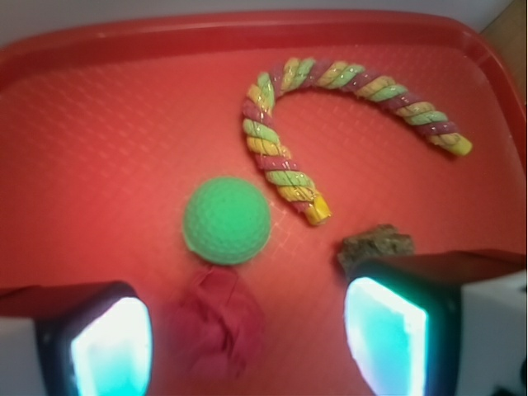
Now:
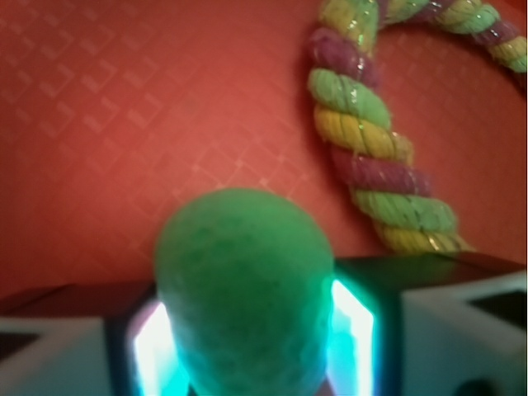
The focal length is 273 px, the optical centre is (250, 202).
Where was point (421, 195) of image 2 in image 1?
[291, 170]
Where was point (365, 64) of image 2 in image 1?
[263, 116]
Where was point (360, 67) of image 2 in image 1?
[261, 117]
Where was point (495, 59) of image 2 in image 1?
[359, 98]
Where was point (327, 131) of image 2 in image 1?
[250, 146]
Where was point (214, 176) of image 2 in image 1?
[201, 169]
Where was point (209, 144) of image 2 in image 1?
[199, 155]
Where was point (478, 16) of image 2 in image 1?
[342, 76]
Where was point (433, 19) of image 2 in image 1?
[313, 84]
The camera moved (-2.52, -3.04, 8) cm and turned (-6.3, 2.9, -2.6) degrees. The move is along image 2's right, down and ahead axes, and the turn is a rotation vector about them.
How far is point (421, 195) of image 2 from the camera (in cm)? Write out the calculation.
Match in image 1: (291, 170)
Lens distortion: small
Without the rotation = (291, 170) rotated by (6.3, -2.9, 2.6) degrees = (280, 141)
Shift in x = 280 - 421 = -141 px
Pixels from centre = 280 - 250 = 30 px
Depth = (focal length · move right - pixels from centre · move ahead) / shift = (273 · (-2.52) - 30 · 8) / (-141) = (-687.96 - 240) / (-141) = -927.96 / (-141) = 6.6 cm
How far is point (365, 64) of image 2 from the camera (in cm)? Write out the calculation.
Match in image 1: (263, 116)
Lens distortion: small
Without the rotation = (263, 116) rotated by (6.3, -2.9, 2.6) degrees = (254, 82)
Shift in x = 254 - 365 = -111 px
Pixels from centre = 254 - 250 = 4 px
Depth = (focal length · move right - pixels from centre · move ahead) / shift = (273 · (-2.52) - 4 · 8) / (-111) = (-687.96 - 32) / (-111) = -719.96 / (-111) = 6.5 cm
